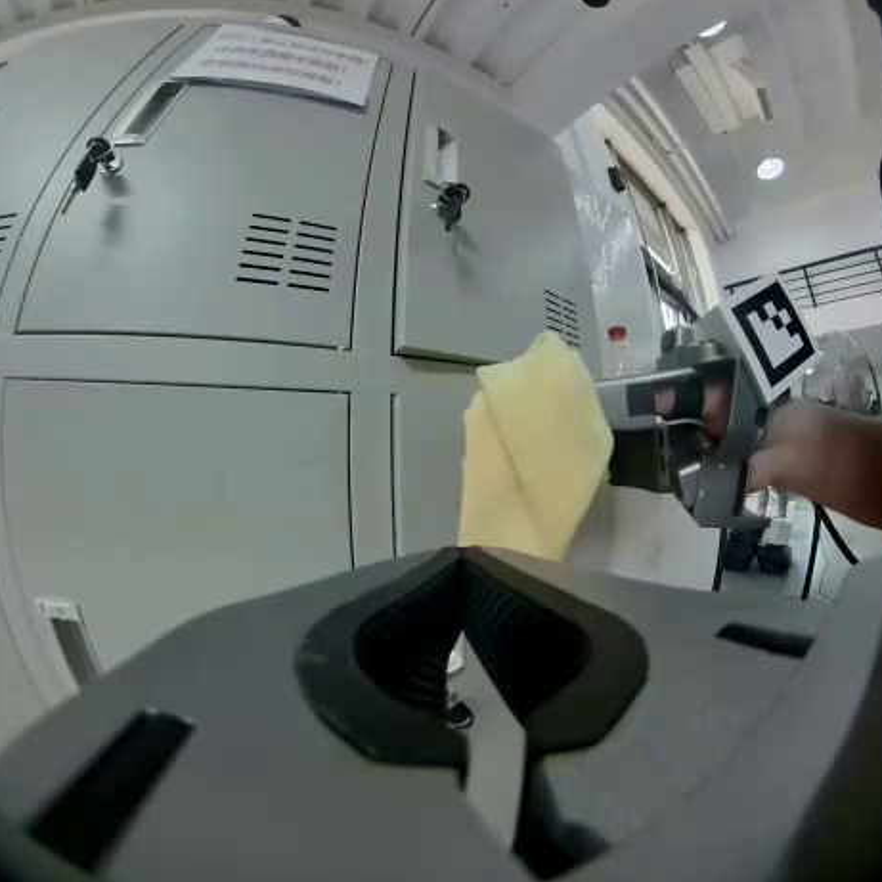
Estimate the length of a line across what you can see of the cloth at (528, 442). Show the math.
Real size ≈ 8.6 cm
Endpoints: (464, 431), (610, 456)
Size in the image = √((610 − 464)² + (456 − 431)²) = 148 px
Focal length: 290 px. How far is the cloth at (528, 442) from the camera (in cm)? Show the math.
Depth = focal length × real size / size in the image = 290 × 8.6 / 148 = 16.9 cm
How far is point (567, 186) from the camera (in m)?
0.390
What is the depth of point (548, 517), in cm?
15.4
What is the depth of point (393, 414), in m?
0.214
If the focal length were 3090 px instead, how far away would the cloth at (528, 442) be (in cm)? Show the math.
Depth = focal length × real size / size in the image = 3090 × 8.6 / 148 = 179.6 cm
